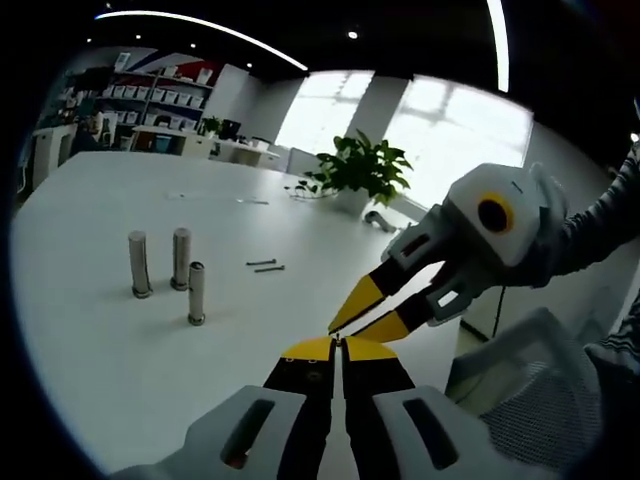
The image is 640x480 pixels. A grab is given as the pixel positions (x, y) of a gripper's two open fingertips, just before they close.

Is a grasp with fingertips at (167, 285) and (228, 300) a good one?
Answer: Yes

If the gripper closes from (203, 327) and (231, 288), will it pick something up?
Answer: No

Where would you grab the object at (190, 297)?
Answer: [[180, 286], [213, 302]]

